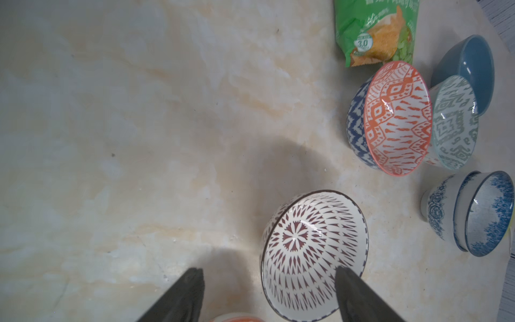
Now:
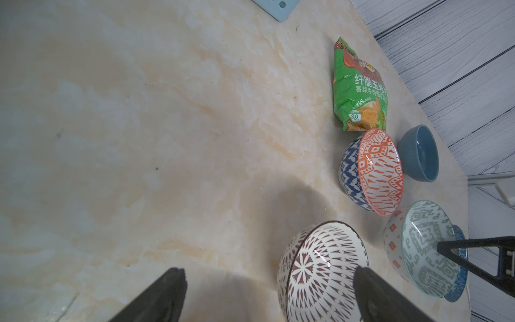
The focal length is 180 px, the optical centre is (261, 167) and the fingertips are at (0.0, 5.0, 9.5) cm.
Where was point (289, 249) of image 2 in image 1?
[268, 224]
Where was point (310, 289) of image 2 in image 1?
[305, 256]
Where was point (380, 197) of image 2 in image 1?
[399, 150]
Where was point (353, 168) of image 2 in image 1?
[358, 124]
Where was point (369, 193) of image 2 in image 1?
[386, 147]
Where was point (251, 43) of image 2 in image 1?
out of view
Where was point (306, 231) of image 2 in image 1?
[285, 205]
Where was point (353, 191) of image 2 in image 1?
[359, 151]
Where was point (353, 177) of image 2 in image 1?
[359, 135]
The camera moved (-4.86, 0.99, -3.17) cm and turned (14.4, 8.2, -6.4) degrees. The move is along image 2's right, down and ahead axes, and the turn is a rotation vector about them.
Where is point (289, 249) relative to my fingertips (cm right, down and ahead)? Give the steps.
Match in image 1: (268, 224)
Lens distortion: small
With the camera's turn undone = (268, 224) rotated by (-14.4, -8.2, 6.4) degrees = (231, 279)
Shift in x = 231 - 289 = -58 px
Pixels from centre = 231 - 261 = -30 px
Depth = (focal length * move right - pixels from centre * move ahead) / shift = (180 * (-4.86) - (-30) * (-3.17)) / (-58) = (-874.8 - 95.1) / (-58) = -969.9 / (-58) = 16.7 cm
Right of the camera ≈ 2.6 cm
Down from the camera ≈ 7.1 cm
Offset = (right, down, depth) - fingertips = (2.6, 7.1, 16.7) - (0.0, 5.0, 9.5) = (2.6, 2.1, 7.2) cm
If I closed now, would that point be between the fingertips? no
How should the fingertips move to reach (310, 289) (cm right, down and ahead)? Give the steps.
Match in image 1: (305, 256)
Lens distortion: small
With the camera's turn undone = (305, 256) rotated by (-14.4, -8.2, 6.4) degrees = (269, 323)
Shift in x = 269 - 310 = -41 px
Pixels from centre = 269 - 261 = 8 px
Depth = (focal length * move right - pixels from centre * move ahead) / shift = (180 * (-4.86) - 8 * (-3.17)) / (-41) = (-874.8 - (-25.36)) / (-41) = -849.44 / (-41) = 20.7 cm
Right of the camera ≈ 5.6 cm
Down from the camera ≈ 13.2 cm
Offset = (right, down, depth) - fingertips = (5.6, 13.2, 20.7) - (0.0, 5.0, 9.5) = (5.6, 8.2, 11.2) cm
If I closed now, would that point be between the fingertips? no
